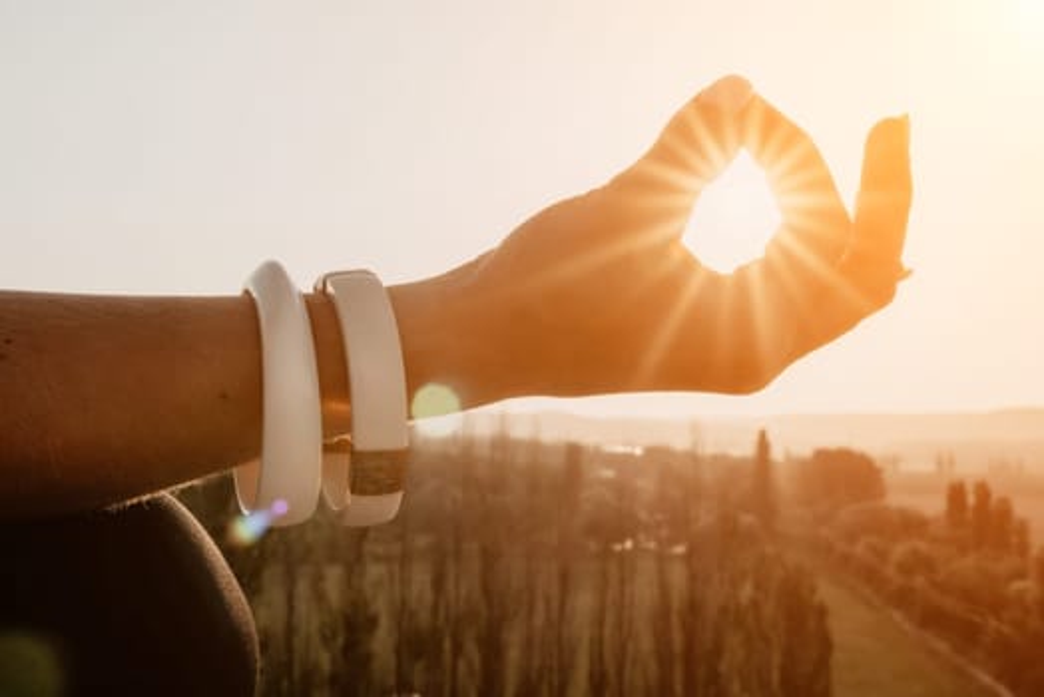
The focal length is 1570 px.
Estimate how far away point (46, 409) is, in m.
0.430
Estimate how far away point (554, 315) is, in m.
0.529
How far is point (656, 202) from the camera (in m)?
0.565
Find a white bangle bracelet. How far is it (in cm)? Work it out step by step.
Location: (283, 405)
Edges: (277, 263), (285, 524)
Size in the image = √((285 − 277)² + (524 − 263)²) = 261 px
Real size ≈ 7.8 cm
Distance = focal length × real size / size in the image = 1570 × 7.8 / 261 = 46.9 cm
